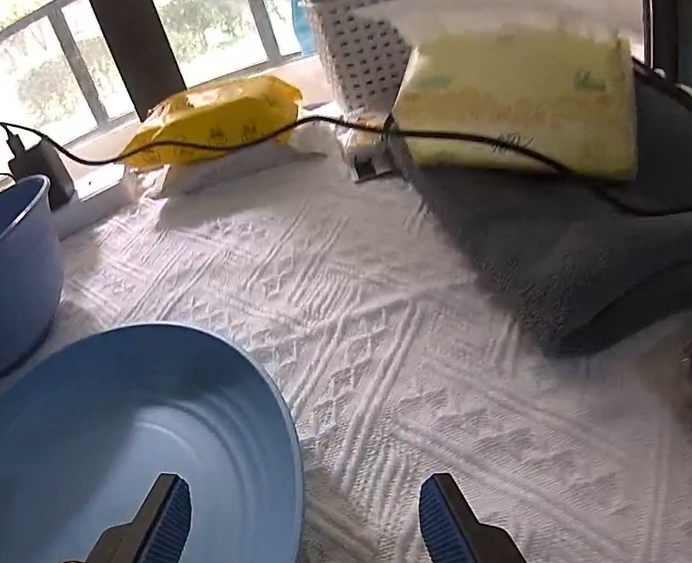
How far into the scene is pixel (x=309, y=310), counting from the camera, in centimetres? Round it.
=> 22 centimetres
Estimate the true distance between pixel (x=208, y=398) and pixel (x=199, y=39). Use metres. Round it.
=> 1.89 metres
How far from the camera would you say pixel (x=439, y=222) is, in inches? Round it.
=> 10 inches
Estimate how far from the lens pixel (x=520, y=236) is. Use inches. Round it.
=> 8 inches
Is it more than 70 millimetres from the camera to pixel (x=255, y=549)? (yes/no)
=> yes
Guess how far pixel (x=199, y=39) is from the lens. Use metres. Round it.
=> 1.68 metres
